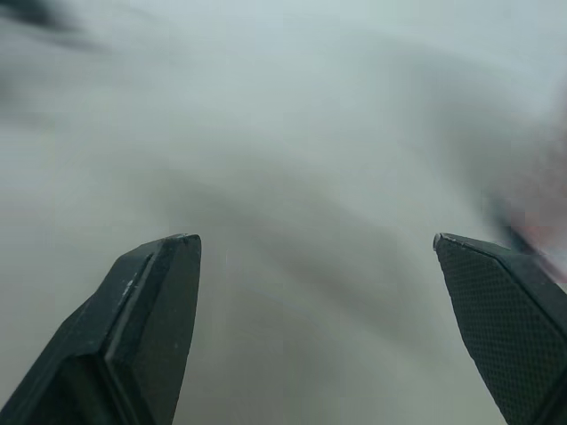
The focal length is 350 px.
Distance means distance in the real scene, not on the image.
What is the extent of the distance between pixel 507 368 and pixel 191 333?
7.0 centimetres

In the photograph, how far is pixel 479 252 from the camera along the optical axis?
0.078 metres

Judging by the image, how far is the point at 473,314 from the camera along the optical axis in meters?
0.081

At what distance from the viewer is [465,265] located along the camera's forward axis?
0.276 ft

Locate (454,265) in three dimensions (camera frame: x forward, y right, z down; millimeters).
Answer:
(91, 45, 14)

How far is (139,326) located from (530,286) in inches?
2.82

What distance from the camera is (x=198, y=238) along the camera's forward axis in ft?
0.319

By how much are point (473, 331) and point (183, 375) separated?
0.068m

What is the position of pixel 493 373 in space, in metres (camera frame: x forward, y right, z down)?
(0.074, 0.045, 0.035)

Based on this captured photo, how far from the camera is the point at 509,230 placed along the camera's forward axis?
15.6cm

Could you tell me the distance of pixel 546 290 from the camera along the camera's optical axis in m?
0.064

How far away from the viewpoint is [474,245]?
0.083m

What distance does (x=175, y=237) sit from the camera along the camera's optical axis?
84mm

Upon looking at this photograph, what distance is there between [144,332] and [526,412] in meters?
0.072

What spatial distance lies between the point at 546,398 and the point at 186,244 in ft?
0.258

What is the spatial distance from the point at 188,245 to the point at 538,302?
7.4 cm

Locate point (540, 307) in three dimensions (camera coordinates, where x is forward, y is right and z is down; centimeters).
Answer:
(6.1, 4.6, 1.7)

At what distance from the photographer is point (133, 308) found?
0.199ft
